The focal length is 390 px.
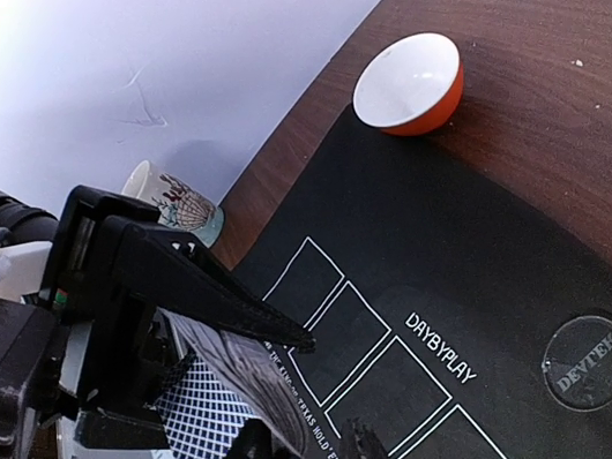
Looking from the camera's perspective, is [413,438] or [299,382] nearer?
[413,438]

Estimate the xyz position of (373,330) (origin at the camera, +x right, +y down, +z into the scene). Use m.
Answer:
(0.057, 0.085, 0.319)

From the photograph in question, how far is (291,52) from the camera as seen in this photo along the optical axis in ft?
1.944

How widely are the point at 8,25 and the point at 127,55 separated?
0.622 ft

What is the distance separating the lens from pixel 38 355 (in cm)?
6.8

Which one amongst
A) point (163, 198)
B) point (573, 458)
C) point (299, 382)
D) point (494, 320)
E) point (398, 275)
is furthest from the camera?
point (163, 198)

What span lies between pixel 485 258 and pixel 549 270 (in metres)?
0.052

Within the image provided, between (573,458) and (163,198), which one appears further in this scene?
(163,198)

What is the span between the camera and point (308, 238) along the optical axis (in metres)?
0.417

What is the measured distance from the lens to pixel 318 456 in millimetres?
300

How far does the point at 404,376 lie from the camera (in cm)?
28.2

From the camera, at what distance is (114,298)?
0.127m

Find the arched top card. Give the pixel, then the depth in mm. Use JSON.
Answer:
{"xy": [260, 384], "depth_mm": 102}

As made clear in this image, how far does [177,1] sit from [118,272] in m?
0.510

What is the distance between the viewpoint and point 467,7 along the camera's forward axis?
40.0cm

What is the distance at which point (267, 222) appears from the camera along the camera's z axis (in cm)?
49.4

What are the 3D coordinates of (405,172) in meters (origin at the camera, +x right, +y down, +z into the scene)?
(0.095, -0.054, 0.361)

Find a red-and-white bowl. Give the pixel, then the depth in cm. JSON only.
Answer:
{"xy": [410, 82], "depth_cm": 38.0}

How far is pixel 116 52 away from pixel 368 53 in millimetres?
360
